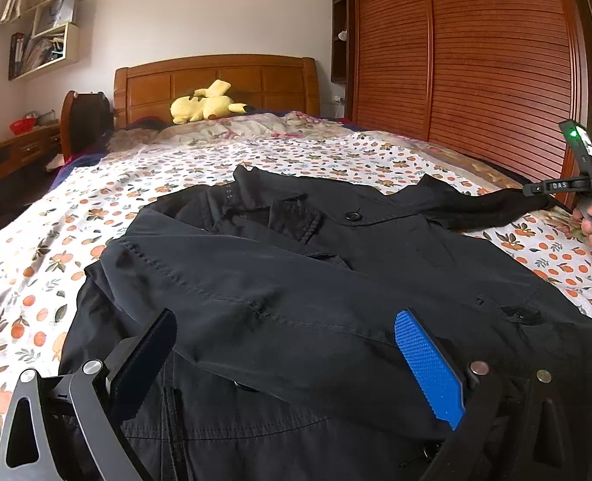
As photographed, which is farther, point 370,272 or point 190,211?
point 190,211

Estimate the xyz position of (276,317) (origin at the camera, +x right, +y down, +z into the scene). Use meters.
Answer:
(-0.016, 0.062, 0.209)

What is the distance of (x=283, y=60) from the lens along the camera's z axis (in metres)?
1.661

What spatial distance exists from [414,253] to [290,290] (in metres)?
0.155

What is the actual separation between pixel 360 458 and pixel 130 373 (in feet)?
0.398

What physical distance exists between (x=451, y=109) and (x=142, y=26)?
6.669 feet

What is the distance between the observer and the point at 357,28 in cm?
131.0

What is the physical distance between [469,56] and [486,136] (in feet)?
1.103

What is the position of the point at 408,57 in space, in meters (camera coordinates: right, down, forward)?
(0.572, -0.904, 1.015)

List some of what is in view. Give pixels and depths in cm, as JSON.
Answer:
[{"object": "bed", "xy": [71, 212], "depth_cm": 37.9}, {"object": "black jacket", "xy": [309, 273], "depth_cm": 25.9}]

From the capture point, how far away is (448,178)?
58.8 cm

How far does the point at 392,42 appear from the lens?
108.2cm

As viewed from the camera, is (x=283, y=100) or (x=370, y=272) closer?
(x=370, y=272)

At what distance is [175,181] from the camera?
574mm

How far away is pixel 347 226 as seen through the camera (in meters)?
0.377

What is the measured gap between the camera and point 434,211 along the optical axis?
38.6cm

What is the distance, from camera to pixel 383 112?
132.4 centimetres

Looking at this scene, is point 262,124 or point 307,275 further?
point 262,124
